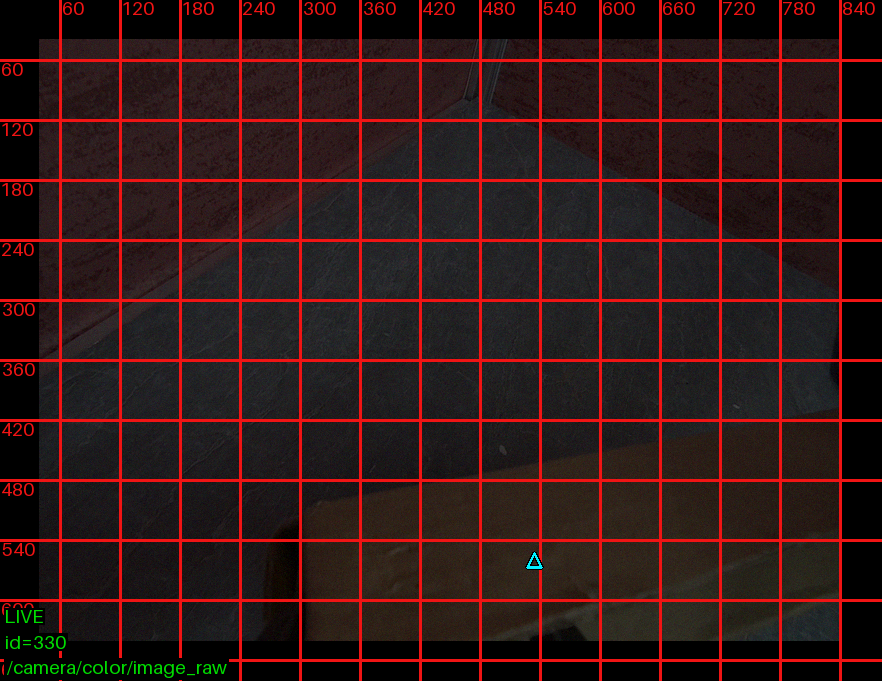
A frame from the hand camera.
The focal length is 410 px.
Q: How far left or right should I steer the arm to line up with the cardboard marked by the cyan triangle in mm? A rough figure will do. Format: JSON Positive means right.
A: {"right_mm": 28}
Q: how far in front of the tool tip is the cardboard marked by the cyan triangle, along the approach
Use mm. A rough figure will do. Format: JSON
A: {"value_mm": 7}
